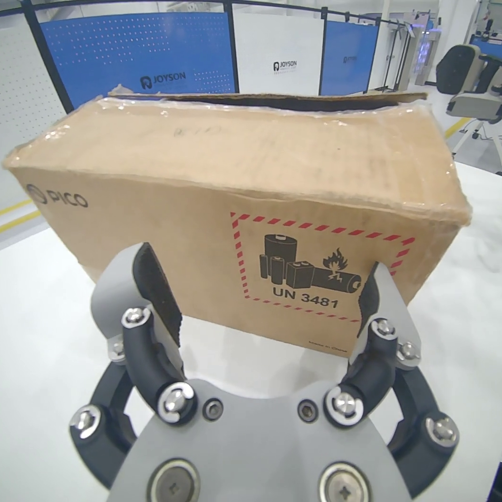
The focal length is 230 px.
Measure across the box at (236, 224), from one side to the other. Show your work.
True size ≈ 20.3 cm
Edge pixels: (236, 95), (237, 329)
Size in the image = √((237 − 236)² + (329 − 95)²) = 234 px
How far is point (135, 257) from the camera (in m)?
0.10
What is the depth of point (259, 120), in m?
0.15
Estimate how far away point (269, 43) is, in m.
2.13
